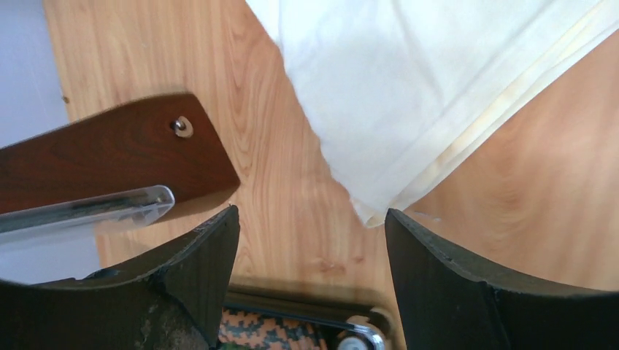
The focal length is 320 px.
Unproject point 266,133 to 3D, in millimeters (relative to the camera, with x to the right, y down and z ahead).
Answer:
(-41, -38, 269)

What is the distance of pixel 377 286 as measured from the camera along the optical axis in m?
0.250

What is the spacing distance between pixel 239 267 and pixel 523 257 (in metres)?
0.254

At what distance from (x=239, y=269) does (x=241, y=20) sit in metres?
0.238

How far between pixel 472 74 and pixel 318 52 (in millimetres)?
104

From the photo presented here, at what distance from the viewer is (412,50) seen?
194mm

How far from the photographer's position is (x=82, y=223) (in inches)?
8.36

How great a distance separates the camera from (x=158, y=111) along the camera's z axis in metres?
0.261

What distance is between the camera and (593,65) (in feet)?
0.507

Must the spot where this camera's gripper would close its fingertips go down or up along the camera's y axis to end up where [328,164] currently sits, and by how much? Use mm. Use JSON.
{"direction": "up", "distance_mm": 28}

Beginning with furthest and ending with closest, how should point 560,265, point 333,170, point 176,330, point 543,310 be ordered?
1. point 333,170
2. point 560,265
3. point 176,330
4. point 543,310

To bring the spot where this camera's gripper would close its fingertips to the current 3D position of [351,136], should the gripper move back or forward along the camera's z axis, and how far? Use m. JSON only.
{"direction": "forward", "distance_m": 0.081}

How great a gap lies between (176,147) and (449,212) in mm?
215

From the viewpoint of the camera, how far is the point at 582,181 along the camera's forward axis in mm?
168

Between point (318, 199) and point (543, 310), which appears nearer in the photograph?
point (543, 310)

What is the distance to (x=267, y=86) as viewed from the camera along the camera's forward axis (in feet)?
0.841

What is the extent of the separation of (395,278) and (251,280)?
0.752ft

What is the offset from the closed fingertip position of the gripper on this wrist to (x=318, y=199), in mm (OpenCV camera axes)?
(4, 0, 109)

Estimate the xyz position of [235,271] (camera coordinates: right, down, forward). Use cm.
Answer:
(-8.5, 10.0, 33.6)

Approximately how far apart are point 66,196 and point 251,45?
0.170 m

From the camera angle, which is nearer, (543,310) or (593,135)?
(543,310)

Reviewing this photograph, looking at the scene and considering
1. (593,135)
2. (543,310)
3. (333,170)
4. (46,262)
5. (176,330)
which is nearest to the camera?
(543,310)

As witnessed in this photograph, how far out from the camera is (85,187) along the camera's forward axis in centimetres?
20.7

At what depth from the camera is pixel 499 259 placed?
0.199m

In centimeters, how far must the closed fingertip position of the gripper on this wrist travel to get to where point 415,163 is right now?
9.6

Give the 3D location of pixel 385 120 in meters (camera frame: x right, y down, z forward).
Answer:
(0.048, -0.039, 0.214)

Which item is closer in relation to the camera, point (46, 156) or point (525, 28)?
point (525, 28)
